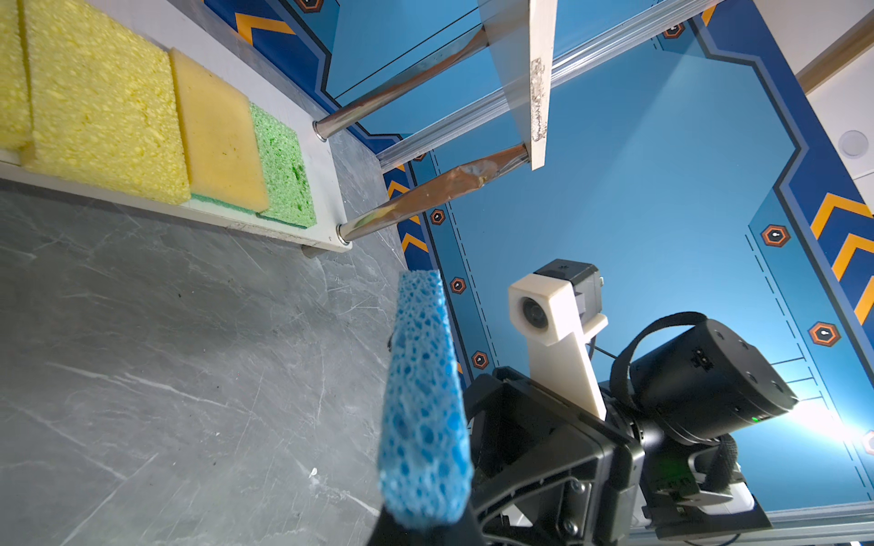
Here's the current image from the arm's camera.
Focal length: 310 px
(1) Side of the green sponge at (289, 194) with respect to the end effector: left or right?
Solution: Left.
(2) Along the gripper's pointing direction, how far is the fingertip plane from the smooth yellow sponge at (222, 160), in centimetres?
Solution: Approx. 20.9 cm.
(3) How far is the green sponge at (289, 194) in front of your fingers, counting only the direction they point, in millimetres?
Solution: Approx. 266 mm.
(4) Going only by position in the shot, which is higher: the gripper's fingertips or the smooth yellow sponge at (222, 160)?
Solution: The smooth yellow sponge at (222, 160).
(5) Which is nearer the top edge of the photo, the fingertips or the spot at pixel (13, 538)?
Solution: The fingertips.
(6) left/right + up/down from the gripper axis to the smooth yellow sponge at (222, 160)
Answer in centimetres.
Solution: Left 16.7 cm, up 4.8 cm.
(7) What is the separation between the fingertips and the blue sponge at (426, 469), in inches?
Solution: Approx. 1.6 in.
